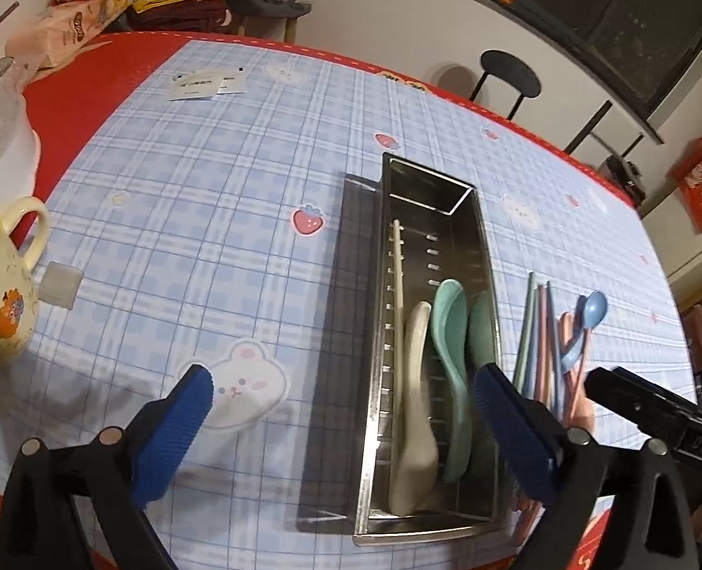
Does the cream chopstick seen at (x=397, y=309) fall at a range of less than 390 mm from the camera?

yes

Who's closer to the camera, the coloured chopsticks seen at (x=539, y=341) or the cream spoon seen at (x=416, y=446)?

cream spoon

How far does the blue spoon seen at (x=586, y=325) sit from the point at (x=148, y=421) in millimeters? Just the number.

386

Please report the distance between the lens and the blue spoon seen at (x=586, y=325). (in millimeters) Just the number.

294

How distant is the counter seen at (x=217, y=192) from the coloured chopsticks seen at (x=539, y=341) in millimeters? Just the number.

321

Depth-wise, which is further back, the point at (x=148, y=421) or the steel utensil tray seen at (x=432, y=362)?

steel utensil tray seen at (x=432, y=362)

Okay, how far behind the counter seen at (x=217, y=192) does the point at (x=370, y=169) sit in millimeters? Just the number.

67

Looking at this photo, is the point at (x=433, y=301) farther from the camera than the point at (x=567, y=266)?

no

